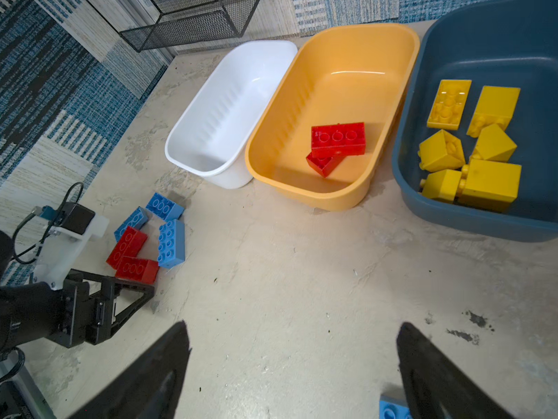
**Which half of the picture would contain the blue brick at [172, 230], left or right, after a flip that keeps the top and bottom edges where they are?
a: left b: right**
b

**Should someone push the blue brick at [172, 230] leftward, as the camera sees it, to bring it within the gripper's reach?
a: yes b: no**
b

